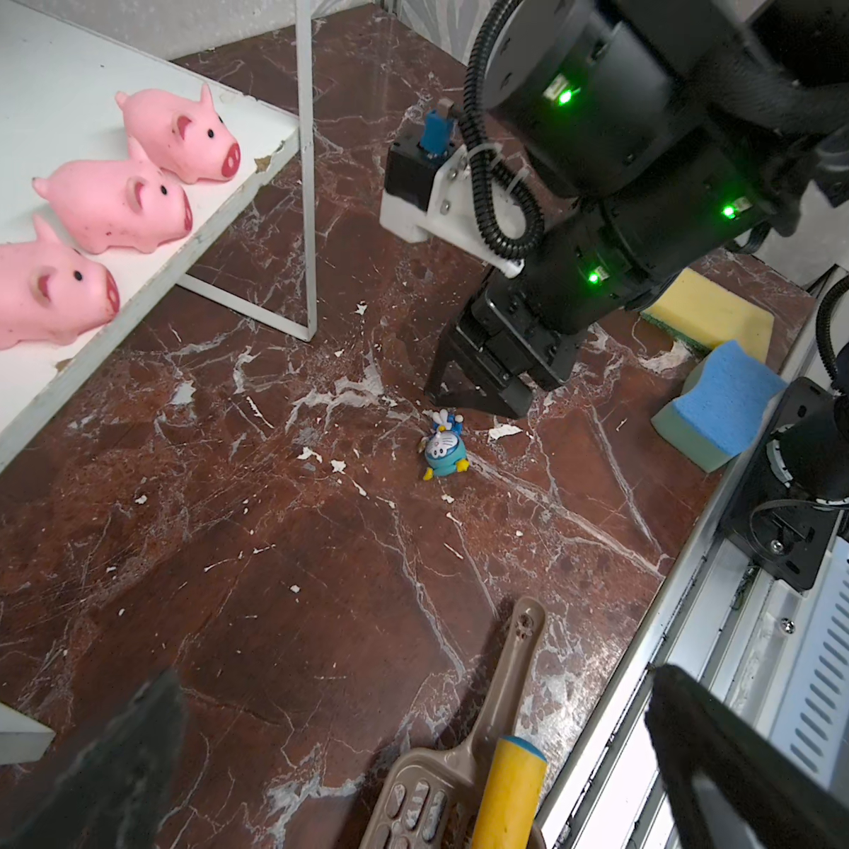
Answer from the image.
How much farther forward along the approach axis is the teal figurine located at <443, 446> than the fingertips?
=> 0.238m
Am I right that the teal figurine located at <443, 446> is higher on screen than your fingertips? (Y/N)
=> Y
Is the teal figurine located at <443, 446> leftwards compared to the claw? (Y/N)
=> N
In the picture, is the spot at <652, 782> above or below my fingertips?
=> below
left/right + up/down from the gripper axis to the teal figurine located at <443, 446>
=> right: 0.024m, down: 0.081m
